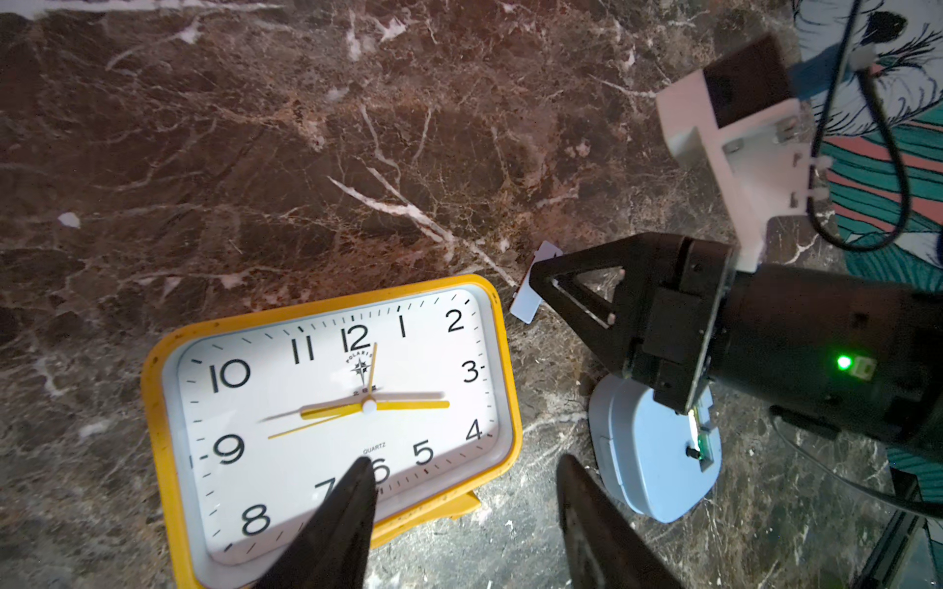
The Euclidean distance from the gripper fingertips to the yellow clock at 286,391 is 88 mm.
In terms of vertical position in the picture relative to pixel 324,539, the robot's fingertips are further up.
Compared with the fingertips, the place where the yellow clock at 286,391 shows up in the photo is higher.
